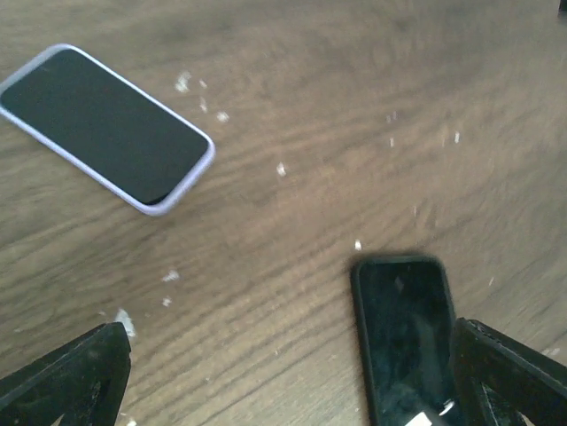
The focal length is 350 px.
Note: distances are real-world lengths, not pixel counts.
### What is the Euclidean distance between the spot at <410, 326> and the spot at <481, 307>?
2.8in.

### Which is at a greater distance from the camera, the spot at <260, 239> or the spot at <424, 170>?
The spot at <424, 170>.

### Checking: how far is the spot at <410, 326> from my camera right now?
9.9in.

